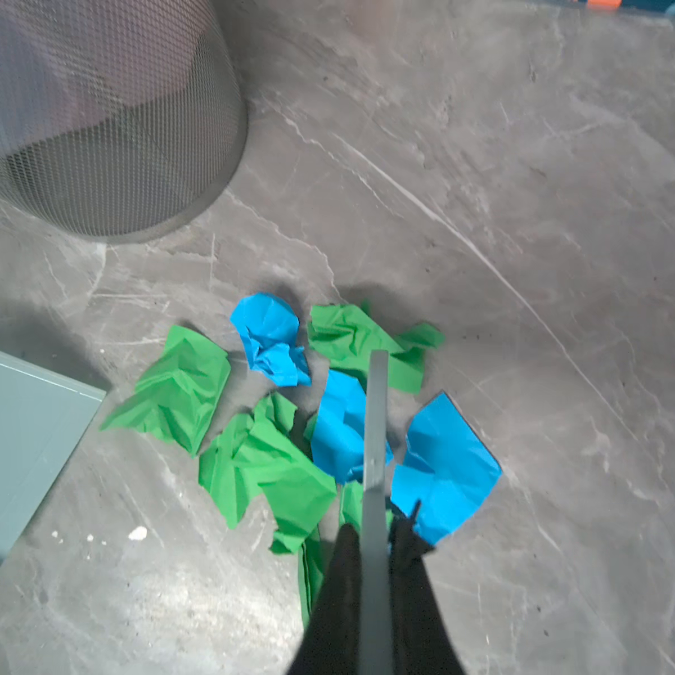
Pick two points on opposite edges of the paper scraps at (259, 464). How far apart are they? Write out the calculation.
Real size ≈ 9.8 cm
Edge pixels: (230, 420), (308, 537)
Apparent size = √((308 - 230)² + (537 - 420)²) = 141 px
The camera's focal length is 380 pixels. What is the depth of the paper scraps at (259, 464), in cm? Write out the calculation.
Distance from the camera = focal length × real size / apparent size = 380 × 9.8 / 141 = 26.4 cm
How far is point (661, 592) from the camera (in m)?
0.260
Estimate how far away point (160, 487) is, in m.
0.285
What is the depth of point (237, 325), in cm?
29.6
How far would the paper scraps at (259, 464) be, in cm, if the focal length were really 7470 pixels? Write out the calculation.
Distance from the camera = focal length × real size / apparent size = 7470 × 9.8 / 141 = 519.2 cm
